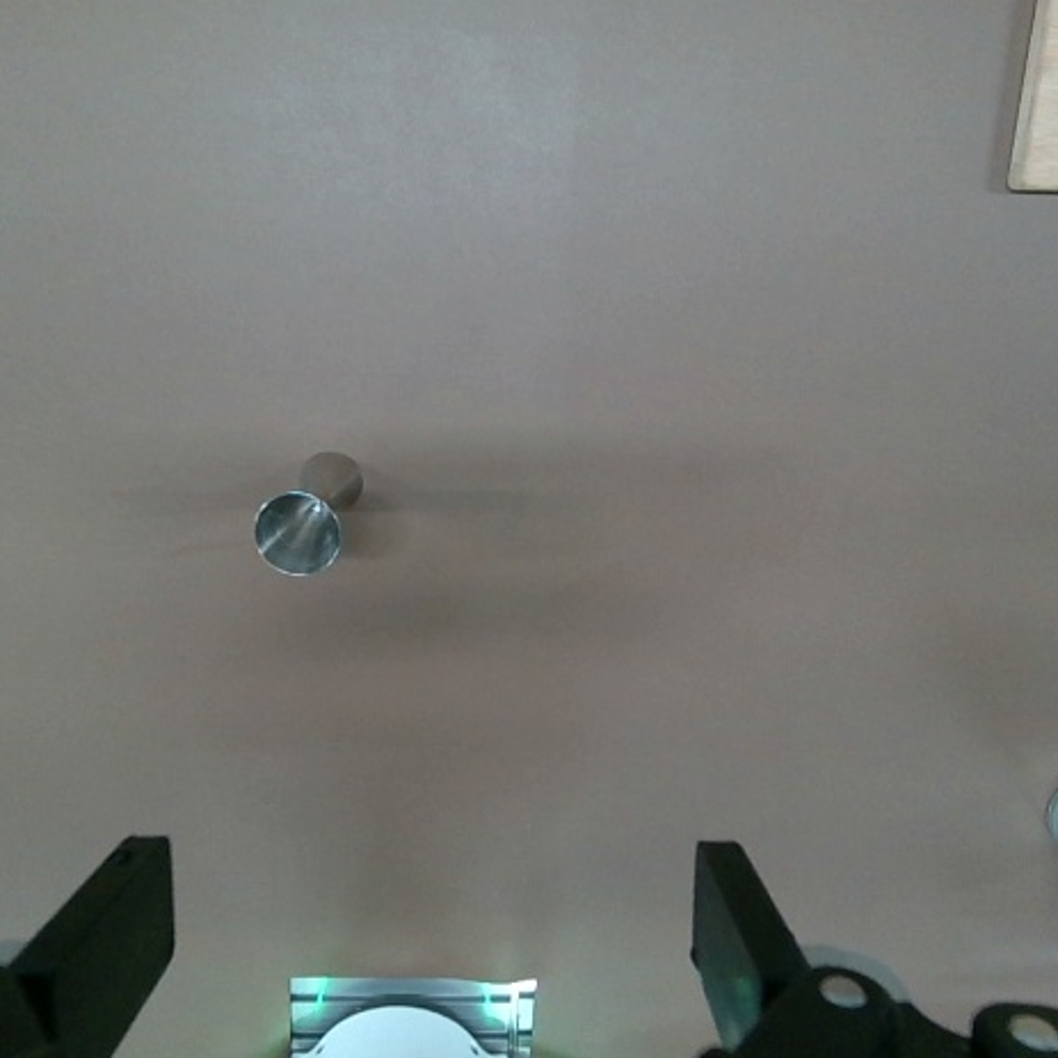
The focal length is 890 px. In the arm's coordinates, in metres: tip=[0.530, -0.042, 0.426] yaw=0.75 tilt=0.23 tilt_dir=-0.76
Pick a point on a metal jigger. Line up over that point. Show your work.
Metal jigger: at (295, 526)
Spot straight below the gripper: (467, 410)
Error right in the image ≈ -0.091 m
Error up in the image ≈ -0.038 m
Image right, in the arm's axes = (cos(yaw), sin(yaw)) = (cos(0.75), sin(0.75)) = (0.732, 0.682)
Image up, in the arm's axes = (-sin(yaw), cos(yaw)) = (-0.682, 0.732)
Move = error right × image right + error up × image up = -0.091 × (0.732, 0.682) + (-0.038) × (-0.682, 0.732) = (-0.041, -0.090) m
Target = tip + move = (0.530, -0.042) + (-0.041, -0.090) = (0.489, -0.132) m
Length of the move = √((-0.041)² + (-0.090)²) = 0.099 m
Lined up before moving (within 0.02 m)? 0.099 ≥ 0.02, so no
